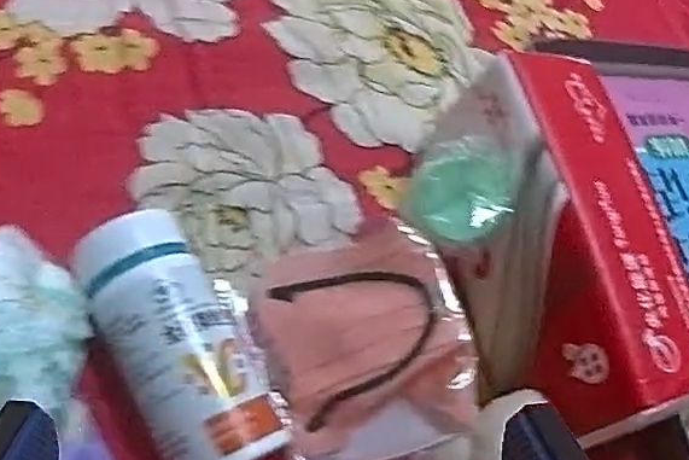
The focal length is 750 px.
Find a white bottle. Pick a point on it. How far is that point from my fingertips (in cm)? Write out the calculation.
Where the fingertips would meet: at (286, 409), depth: about 13.1 cm
White bottle: at (190, 367), depth: about 26.9 cm
Ahead = object depth - fingertip depth = 26.9 - 13.1 = 13.8 cm
Right of the fingertips: about -3.6 cm
Down from the fingertips: about 2.1 cm
Straight-line distance = sqrt(ahead^2 + right^2 + down^2) = sqrt(13.8^2 + (-3.6)^2 + 2.1^2) = 14.4 cm
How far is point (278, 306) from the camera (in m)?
0.315
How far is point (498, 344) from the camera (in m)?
0.330
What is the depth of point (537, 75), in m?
0.329
